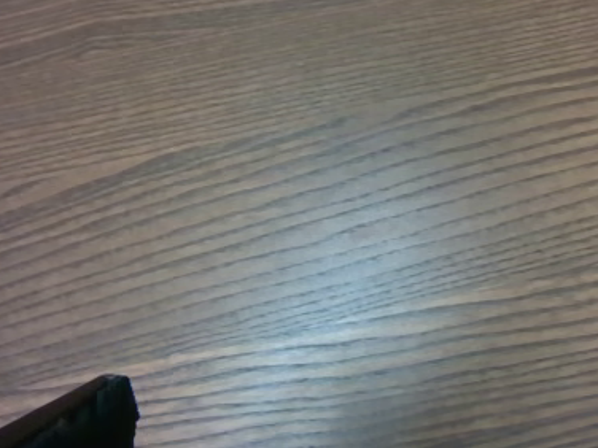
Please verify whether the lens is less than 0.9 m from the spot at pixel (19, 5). yes
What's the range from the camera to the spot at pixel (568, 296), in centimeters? 26.7 cm
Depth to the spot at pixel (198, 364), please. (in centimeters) 29.4 cm
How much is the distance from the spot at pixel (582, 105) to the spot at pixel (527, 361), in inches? 6.2 in
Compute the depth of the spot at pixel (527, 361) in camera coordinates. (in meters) 0.264 m
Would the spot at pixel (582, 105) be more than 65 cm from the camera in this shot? no
